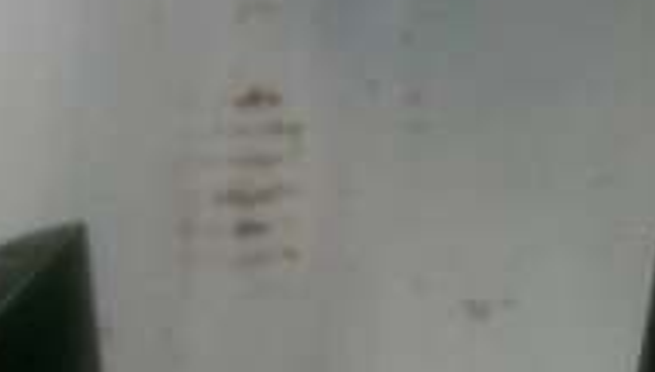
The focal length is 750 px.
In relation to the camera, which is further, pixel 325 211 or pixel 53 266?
pixel 325 211

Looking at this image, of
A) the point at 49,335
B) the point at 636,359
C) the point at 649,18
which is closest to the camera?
the point at 49,335

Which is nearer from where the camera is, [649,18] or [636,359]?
[636,359]

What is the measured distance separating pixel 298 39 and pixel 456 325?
0.113 m

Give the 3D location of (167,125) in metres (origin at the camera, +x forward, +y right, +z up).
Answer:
(0.261, -0.056, 0.021)

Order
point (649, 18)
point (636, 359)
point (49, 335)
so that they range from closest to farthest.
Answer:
point (49, 335) → point (636, 359) → point (649, 18)

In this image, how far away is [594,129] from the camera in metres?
0.262

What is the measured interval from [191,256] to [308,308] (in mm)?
43

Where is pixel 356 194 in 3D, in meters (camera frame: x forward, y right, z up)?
(0.256, 0.010, -0.003)

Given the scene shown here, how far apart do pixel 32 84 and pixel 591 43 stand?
196 millimetres

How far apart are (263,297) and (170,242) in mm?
37

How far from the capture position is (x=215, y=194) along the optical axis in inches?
10.08

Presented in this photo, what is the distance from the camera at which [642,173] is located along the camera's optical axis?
0.849 feet

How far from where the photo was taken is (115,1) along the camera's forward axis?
0.270 m

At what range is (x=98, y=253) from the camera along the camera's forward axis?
0.252 meters

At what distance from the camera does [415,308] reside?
9.79 inches

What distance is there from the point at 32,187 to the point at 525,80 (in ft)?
0.573

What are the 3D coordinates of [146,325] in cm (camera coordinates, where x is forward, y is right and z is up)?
(24.7, -6.1, -4.7)

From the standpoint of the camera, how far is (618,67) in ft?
0.874

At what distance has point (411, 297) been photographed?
24.9 cm

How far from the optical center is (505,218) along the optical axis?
10.04 inches

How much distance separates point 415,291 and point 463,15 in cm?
9.8

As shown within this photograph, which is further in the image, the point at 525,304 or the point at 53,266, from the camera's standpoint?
the point at 525,304
